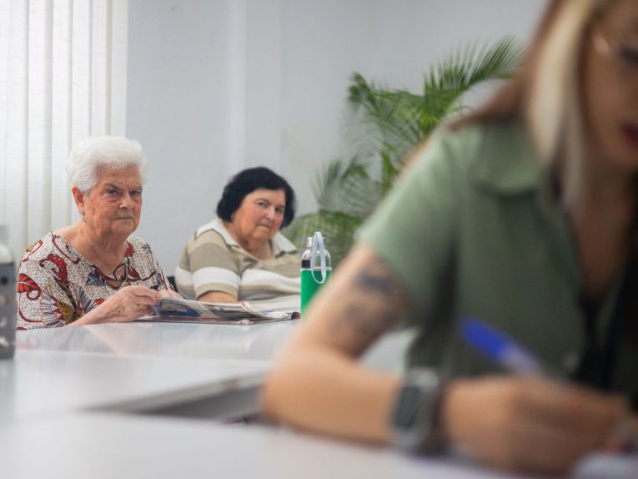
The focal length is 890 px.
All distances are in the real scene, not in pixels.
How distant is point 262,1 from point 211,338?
369 centimetres

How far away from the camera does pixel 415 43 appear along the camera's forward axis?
20.6 feet

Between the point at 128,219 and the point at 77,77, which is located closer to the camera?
the point at 128,219

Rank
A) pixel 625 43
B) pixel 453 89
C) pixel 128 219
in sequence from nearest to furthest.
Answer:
pixel 625 43, pixel 128 219, pixel 453 89

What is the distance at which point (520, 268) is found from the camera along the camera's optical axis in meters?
0.94

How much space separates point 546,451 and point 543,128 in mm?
361

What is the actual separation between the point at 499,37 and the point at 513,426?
556 centimetres

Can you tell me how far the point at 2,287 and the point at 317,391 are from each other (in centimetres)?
86

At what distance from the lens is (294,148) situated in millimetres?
5757

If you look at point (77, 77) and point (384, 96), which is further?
point (384, 96)

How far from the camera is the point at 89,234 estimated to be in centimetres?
305

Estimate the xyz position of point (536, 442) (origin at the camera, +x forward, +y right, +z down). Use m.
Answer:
(0.68, 0.17, 0.16)

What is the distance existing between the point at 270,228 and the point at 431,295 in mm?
2988

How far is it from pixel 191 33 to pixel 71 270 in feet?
8.34

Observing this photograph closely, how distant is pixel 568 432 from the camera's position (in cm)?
68

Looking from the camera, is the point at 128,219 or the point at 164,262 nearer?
the point at 128,219

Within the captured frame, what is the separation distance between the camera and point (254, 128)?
213 inches

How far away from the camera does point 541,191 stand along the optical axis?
0.92 meters

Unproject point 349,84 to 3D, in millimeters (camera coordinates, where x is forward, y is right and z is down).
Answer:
(6252, 217, -1086)

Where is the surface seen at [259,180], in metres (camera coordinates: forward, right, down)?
(4.03, -0.27, -0.27)

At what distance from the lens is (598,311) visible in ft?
3.19

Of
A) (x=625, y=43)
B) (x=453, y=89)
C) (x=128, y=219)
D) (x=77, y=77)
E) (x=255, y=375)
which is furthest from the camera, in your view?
(x=453, y=89)

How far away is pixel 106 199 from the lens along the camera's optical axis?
3.08 metres
